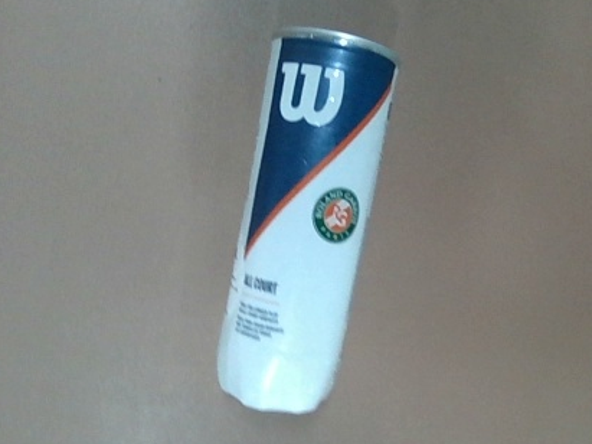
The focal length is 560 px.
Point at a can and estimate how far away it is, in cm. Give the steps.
Pixel: (326, 108)
Edge pixels: (272, 409), (339, 31)
Size in the image = sqrt((339 - 272)**2 + (409 - 31)**2) = 384 px
Real size ~ 21.1 cm
Distance = focal length * real size / size in the image = 560 * 21.1 / 384 = 30.8 cm
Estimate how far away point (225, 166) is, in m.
0.358
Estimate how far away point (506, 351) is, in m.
0.424
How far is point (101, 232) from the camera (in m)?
0.348
